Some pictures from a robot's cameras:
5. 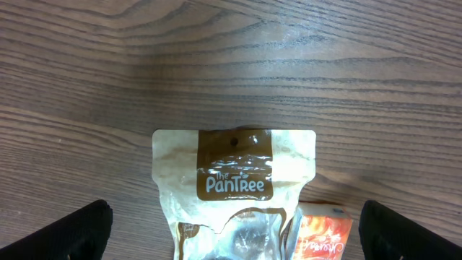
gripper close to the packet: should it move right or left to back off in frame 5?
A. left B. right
A
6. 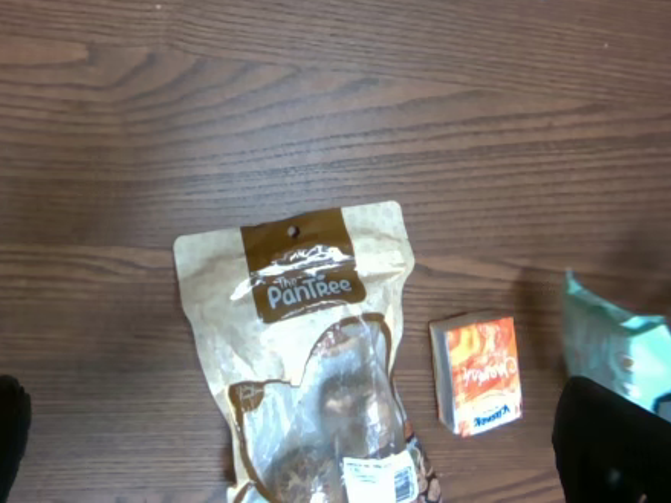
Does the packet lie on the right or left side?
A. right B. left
A
